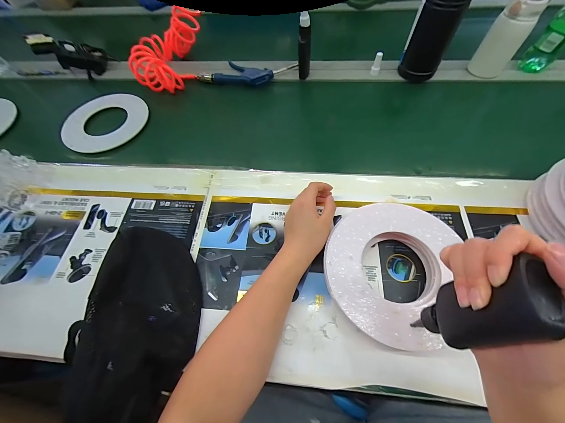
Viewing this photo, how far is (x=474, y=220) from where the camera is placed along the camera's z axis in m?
0.403

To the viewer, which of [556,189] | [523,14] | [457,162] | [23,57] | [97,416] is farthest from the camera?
[23,57]

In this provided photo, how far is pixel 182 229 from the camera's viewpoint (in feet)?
1.417

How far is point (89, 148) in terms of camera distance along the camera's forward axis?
527 mm

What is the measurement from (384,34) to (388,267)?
0.753 metres

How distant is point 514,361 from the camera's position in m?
0.171

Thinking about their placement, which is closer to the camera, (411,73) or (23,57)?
(411,73)

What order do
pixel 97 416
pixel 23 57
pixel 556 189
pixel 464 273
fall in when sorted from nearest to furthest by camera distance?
1. pixel 464 273
2. pixel 97 416
3. pixel 556 189
4. pixel 23 57

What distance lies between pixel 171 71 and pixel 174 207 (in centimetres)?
38.0

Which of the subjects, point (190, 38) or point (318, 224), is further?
point (190, 38)

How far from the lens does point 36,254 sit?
0.422 metres

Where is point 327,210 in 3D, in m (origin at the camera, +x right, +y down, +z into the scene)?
(0.068, -0.002, 0.364)

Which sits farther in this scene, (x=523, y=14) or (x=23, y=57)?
(x=23, y=57)

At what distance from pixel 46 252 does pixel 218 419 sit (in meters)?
0.418

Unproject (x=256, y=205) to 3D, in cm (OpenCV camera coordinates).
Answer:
(-4.7, -1.2, 44.0)

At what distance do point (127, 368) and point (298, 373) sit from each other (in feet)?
0.653

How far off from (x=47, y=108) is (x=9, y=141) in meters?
0.221

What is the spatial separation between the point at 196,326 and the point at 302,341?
0.495 feet

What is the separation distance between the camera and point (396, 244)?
0.388 metres

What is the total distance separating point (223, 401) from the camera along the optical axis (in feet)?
0.825

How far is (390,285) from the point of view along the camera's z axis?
14.24 inches

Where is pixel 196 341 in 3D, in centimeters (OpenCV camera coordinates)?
(-12.0, 18.1, 33.5)

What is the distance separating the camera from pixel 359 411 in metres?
0.483
